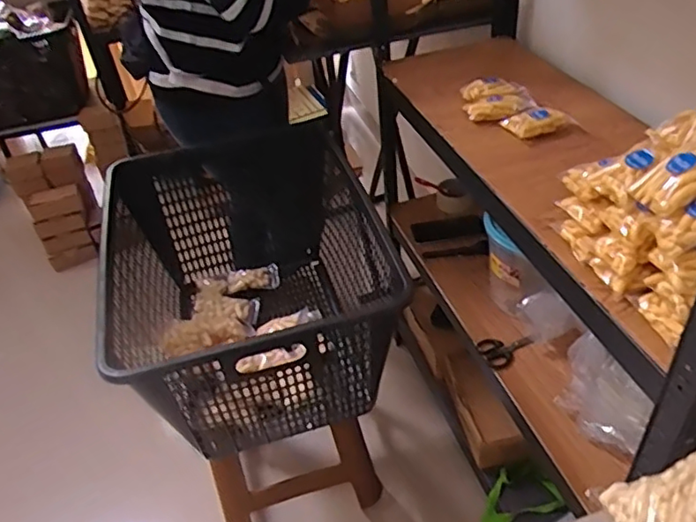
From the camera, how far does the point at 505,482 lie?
1318 millimetres

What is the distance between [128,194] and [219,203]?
0.598 feet

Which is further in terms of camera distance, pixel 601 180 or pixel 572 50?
pixel 572 50

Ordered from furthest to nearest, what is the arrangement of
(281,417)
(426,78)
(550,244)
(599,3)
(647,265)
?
(426,78) > (599,3) > (281,417) > (550,244) > (647,265)

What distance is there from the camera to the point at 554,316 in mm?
1071

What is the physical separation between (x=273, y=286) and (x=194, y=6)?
0.586 metres

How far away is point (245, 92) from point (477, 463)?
95.3 centimetres

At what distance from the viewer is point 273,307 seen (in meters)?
1.249

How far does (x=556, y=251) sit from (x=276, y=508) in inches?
37.44

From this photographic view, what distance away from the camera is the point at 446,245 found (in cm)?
136.1

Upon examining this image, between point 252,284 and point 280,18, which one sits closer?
point 280,18

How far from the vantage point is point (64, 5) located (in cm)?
235.8

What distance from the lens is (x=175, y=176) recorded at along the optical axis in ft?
3.972

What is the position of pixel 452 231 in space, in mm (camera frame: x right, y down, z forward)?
(246, -69, 1390)

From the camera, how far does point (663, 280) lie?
0.619 metres

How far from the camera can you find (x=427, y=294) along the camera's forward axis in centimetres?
163.4

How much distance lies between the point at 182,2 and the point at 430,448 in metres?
1.252

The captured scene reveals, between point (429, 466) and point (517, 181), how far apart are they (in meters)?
1.023

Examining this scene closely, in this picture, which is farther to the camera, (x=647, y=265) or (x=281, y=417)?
(x=281, y=417)

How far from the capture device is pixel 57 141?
2.425 m

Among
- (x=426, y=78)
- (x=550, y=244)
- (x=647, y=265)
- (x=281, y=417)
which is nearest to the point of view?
(x=647, y=265)

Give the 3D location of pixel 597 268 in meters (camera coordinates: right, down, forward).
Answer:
(0.292, 0.009, 0.693)

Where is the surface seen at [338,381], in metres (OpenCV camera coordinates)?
(-0.015, 0.185, 0.915)
